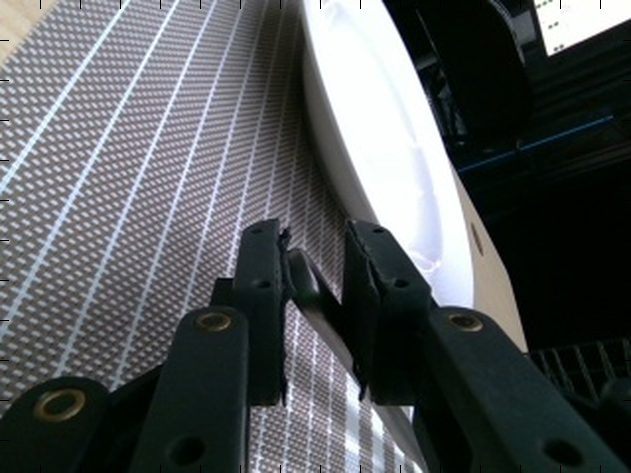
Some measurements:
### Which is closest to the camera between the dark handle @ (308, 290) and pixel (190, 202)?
dark handle @ (308, 290)

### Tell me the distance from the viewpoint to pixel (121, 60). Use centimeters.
11.5

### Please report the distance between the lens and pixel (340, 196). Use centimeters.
18.9

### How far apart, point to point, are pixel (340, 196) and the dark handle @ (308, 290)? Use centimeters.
10.1

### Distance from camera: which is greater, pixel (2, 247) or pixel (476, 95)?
pixel (476, 95)

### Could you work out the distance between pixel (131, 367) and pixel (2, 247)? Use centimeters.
3.6

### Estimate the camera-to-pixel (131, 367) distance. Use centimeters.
9.2

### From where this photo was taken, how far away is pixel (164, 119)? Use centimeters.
12.4

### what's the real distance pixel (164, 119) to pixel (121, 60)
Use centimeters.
1.9

